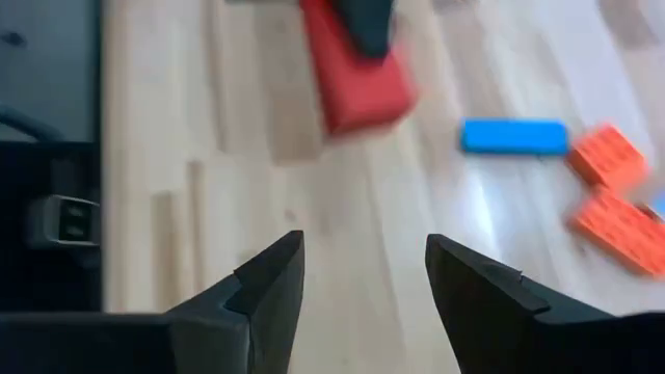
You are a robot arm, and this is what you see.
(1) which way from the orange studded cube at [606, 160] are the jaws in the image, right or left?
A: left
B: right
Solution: A
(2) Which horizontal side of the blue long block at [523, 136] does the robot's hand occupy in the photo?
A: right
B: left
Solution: B
